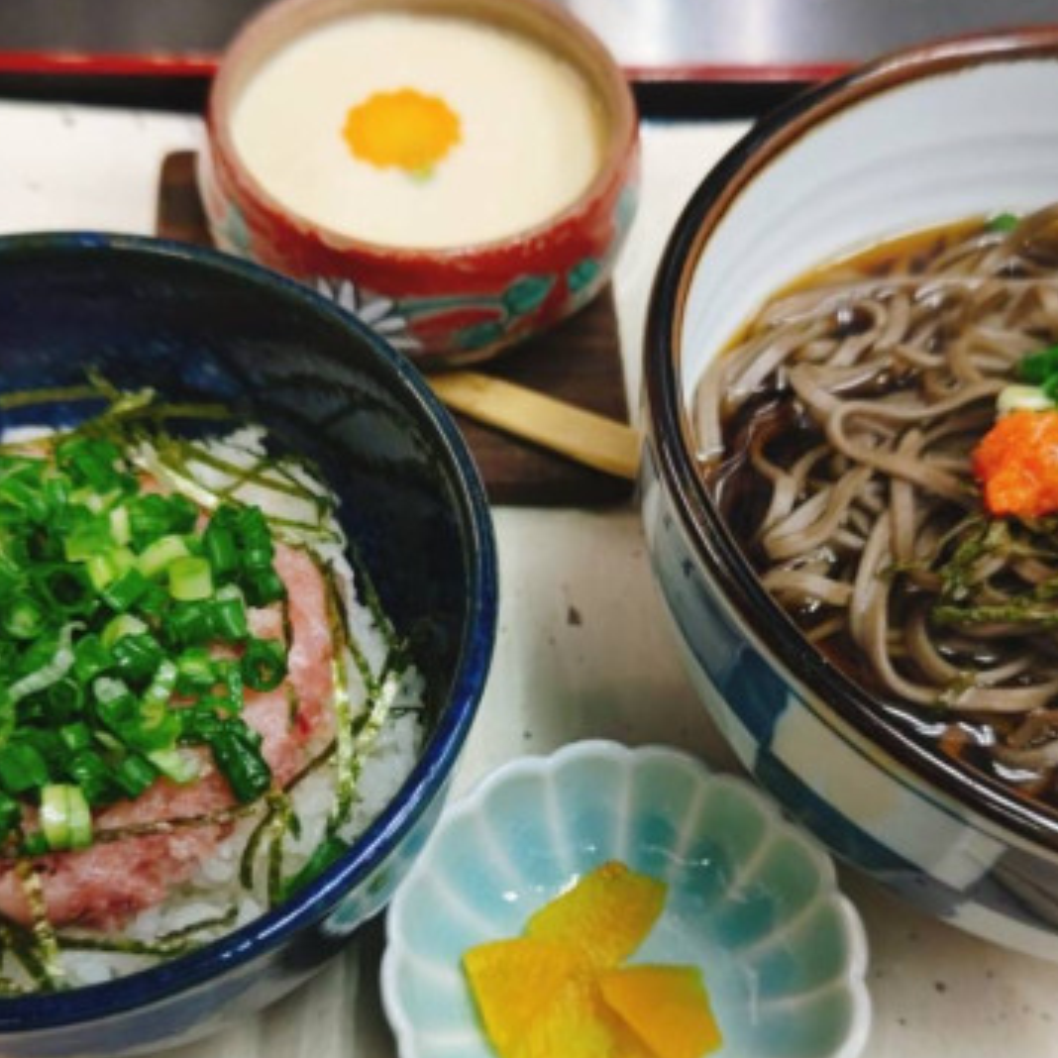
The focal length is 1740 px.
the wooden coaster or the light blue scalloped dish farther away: wooden coaster
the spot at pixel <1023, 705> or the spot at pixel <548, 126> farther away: spot at pixel <548, 126>
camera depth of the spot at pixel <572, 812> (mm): 263
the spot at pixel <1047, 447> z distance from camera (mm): 251
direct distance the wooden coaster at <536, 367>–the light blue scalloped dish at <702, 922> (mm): 109
